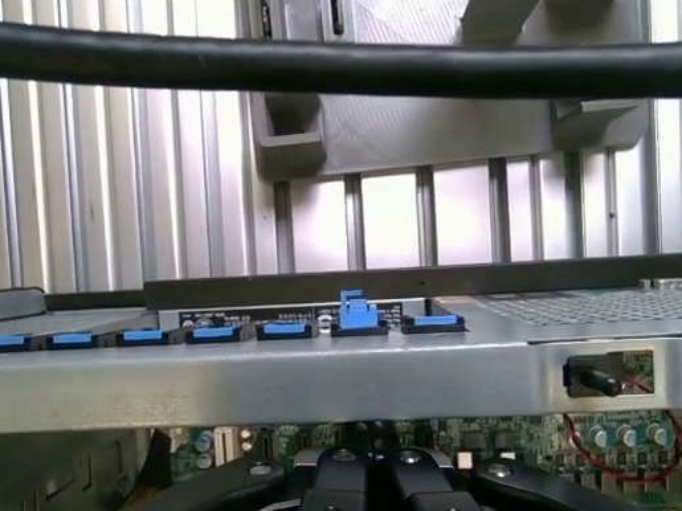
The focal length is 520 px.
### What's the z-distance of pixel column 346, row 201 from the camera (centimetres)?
Approximately 29.2 cm

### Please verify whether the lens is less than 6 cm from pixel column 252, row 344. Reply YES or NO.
NO

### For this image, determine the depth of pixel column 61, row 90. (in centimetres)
Approximately 30.0 cm

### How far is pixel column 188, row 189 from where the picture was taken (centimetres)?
Approximately 29.5 cm

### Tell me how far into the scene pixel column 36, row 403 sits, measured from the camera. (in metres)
Approximately 0.120 m

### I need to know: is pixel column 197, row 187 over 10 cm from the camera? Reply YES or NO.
YES

